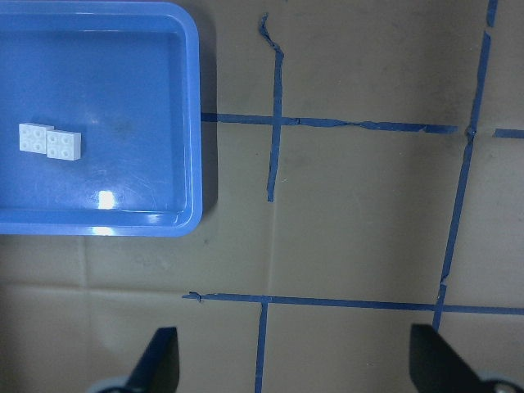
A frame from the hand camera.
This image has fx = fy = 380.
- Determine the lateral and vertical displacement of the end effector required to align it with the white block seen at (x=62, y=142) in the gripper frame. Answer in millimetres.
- It's 251 mm left and 89 mm up in the gripper's frame.
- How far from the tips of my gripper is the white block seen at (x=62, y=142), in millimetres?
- About 402 mm straight-line.
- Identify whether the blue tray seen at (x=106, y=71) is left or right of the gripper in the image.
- Left, as far as I can tell.
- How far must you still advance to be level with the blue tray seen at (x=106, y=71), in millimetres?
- Around 309 mm forward.
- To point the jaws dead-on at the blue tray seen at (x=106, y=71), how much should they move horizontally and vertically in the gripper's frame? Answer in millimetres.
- To center the blue tray seen at (x=106, y=71) on the tool axis, the gripper moves 198 mm left and 172 mm up.
